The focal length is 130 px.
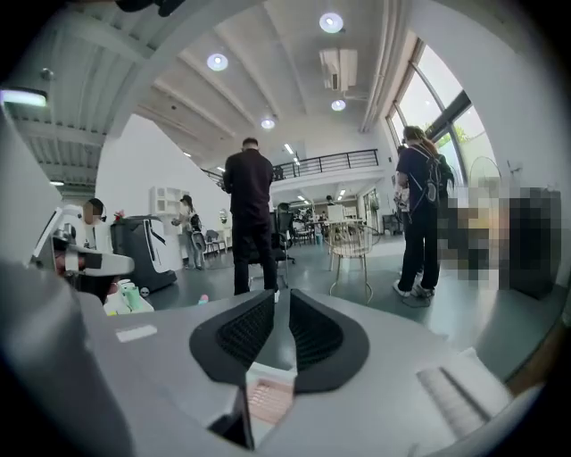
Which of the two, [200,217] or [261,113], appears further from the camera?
[261,113]

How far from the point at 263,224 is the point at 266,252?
271mm

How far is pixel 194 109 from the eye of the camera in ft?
13.12

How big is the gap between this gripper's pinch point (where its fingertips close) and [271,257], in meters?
1.24

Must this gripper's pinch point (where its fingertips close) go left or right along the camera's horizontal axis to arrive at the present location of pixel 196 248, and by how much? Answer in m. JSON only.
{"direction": "left", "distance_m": 1.799}

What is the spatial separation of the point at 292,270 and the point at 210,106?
22.874 feet

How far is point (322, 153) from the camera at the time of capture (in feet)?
17.97

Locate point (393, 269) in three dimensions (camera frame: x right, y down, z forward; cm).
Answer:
(157.4, 65.4, 153.3)

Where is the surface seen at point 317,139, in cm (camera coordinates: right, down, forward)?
(158.3, -375.8, 546.0)

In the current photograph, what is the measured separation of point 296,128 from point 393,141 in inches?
164.01

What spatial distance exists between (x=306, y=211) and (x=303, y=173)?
180.5cm

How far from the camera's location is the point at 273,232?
1874mm

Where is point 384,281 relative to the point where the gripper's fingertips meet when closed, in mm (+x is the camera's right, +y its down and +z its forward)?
(1209, 643, 1194)

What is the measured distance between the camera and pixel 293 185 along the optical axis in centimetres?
593.6

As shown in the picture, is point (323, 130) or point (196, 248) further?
point (323, 130)

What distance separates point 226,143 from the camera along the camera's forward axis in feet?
22.35

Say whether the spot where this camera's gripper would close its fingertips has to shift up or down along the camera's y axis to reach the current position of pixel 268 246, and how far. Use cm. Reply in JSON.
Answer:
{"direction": "down", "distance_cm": 18.2}

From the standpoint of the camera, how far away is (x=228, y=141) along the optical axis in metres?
6.74

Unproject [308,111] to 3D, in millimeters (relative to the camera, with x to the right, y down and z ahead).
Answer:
(1180, -5049, 5041)

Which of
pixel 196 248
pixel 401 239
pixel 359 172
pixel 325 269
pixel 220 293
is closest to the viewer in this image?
pixel 220 293

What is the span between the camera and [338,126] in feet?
16.66

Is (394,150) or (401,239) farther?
(394,150)

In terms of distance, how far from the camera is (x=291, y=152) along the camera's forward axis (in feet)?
20.69

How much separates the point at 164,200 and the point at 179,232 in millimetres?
857

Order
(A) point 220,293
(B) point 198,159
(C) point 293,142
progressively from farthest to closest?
(B) point 198,159, (C) point 293,142, (A) point 220,293

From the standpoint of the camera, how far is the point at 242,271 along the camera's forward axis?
46.41 inches

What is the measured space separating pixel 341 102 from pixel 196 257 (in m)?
6.35
